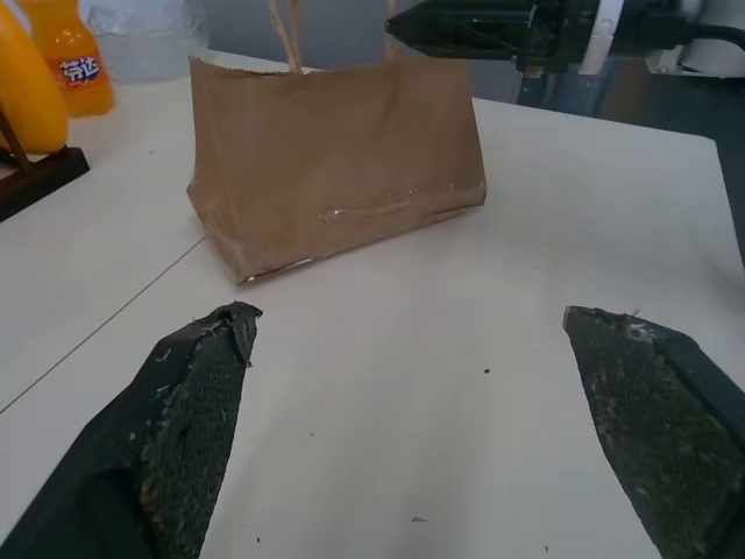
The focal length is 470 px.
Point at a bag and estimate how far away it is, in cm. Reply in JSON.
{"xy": [319, 163], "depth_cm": 30.4}
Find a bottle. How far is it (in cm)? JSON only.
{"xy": [68, 47], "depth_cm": 47.6}
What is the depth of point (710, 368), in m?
0.07
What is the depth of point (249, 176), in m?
0.28
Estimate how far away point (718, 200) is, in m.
0.41
